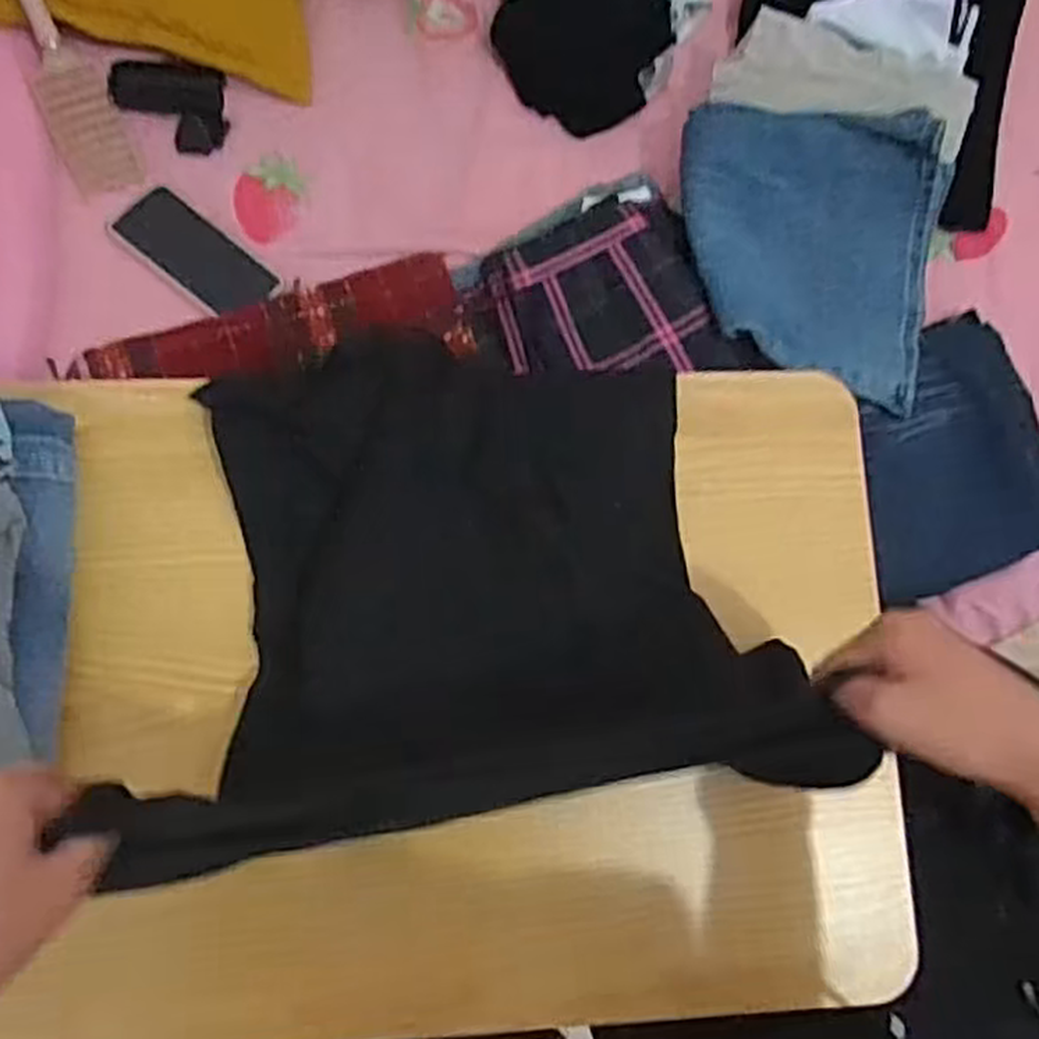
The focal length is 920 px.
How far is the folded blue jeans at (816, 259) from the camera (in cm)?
88.3
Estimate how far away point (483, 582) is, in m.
0.473
